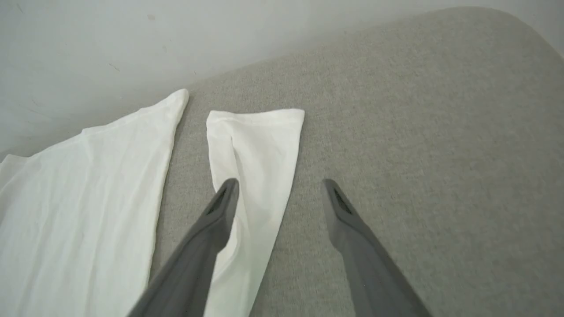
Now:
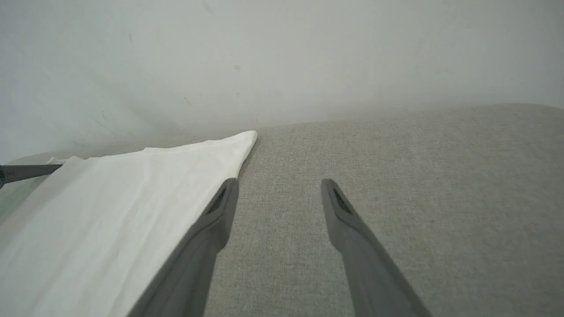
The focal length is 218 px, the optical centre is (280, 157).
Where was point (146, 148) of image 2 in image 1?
[83, 129]
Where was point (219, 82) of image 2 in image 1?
[139, 39]
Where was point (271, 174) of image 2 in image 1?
[205, 133]
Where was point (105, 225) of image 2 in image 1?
[64, 214]
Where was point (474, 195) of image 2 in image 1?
[385, 117]
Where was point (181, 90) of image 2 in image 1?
[102, 56]
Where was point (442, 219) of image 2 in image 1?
[355, 146]
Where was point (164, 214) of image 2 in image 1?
[114, 192]
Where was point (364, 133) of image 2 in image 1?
[292, 71]
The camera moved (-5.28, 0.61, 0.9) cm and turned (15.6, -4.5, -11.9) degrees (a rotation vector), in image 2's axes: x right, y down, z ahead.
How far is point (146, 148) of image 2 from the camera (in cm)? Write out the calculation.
In image 1: (83, 129)
Lens distortion: too large to triangulate
Estimated depth ~ 33.4 cm
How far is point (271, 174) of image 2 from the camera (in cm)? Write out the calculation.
In image 1: (205, 133)
Lens distortion: small
With the camera's turn undone = (205, 133) rotated by (-15.6, 4.5, 11.9) degrees = (224, 179)
Disparity in x = 224 - 271 = -47 px
Pixels from centre = 224 - 280 = -56 px
Depth = (focal length * move right - pixels from centre * move ahead) / disparity = (218 * (-5.28) - (-56) * 0.9) / (-47) = (-1151.04 - (-50.4)) / (-47) = -1100.64 / (-47) = 23.4 cm
